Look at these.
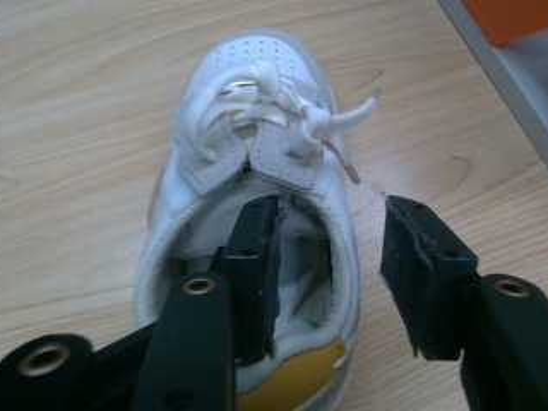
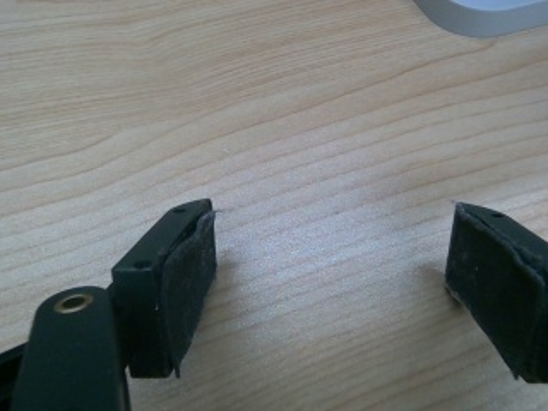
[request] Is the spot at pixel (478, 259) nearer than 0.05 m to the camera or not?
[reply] No
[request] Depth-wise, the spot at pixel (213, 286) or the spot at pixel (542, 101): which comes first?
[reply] The spot at pixel (213, 286)
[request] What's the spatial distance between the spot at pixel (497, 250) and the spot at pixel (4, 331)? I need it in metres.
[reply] Around 0.122 m
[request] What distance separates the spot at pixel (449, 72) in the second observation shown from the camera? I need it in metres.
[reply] Around 0.143 m
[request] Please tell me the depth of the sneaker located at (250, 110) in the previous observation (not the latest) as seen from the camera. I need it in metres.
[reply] Around 0.105 m
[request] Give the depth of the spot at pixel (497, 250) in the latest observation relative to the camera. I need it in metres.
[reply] Around 0.071 m
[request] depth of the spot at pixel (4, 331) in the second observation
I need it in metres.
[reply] Around 0.102 m
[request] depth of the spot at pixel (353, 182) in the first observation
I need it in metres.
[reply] Around 0.167 m
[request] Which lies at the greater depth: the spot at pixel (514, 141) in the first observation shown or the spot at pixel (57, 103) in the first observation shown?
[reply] The spot at pixel (57, 103) in the first observation shown
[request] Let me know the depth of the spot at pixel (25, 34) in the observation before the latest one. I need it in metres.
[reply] Around 0.231 m
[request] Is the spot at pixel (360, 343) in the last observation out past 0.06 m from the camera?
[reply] Yes
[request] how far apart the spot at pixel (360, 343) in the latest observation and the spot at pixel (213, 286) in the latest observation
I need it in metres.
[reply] Around 0.043 m
